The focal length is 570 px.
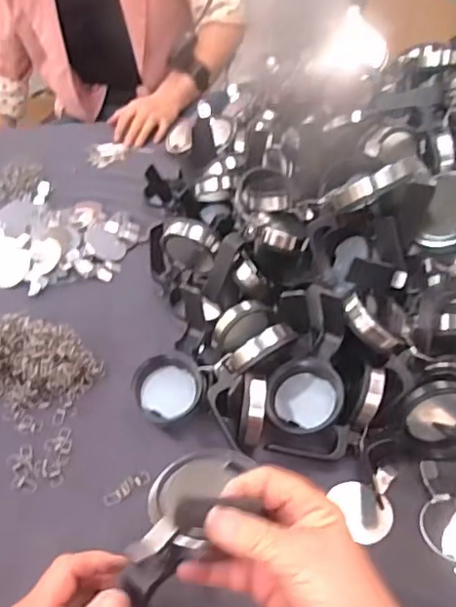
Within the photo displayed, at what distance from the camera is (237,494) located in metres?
0.323

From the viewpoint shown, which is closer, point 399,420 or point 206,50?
point 399,420

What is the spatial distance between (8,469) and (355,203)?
1.290 ft

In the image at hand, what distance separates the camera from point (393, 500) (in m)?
0.493

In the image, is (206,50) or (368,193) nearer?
(368,193)

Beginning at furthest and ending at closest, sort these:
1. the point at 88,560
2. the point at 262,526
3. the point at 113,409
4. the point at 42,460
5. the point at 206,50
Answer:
the point at 206,50, the point at 113,409, the point at 42,460, the point at 88,560, the point at 262,526

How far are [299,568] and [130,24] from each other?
1100 millimetres

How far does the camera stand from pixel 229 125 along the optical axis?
36.66 inches

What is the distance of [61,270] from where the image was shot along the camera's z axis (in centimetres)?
71.6

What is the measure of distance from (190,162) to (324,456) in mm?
521

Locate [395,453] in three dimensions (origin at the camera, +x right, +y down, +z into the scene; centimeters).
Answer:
(15.2, 13.9, 52.5)

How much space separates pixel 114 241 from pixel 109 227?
0.072 ft

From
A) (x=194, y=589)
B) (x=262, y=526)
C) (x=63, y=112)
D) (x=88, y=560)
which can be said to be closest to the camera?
(x=262, y=526)

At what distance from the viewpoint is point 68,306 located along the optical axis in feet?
2.241

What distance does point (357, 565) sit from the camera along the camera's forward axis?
0.943 feet

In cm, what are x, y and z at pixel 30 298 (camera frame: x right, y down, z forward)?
(-24.4, -0.5, 69.0)

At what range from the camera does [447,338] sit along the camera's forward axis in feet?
1.885

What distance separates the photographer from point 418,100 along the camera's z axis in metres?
0.709

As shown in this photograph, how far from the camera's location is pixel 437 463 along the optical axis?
0.525m

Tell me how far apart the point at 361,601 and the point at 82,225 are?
0.612 m

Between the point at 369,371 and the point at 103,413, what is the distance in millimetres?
255

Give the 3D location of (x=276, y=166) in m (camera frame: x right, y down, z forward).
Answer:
(0.062, -0.178, 0.819)

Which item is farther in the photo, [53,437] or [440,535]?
[53,437]
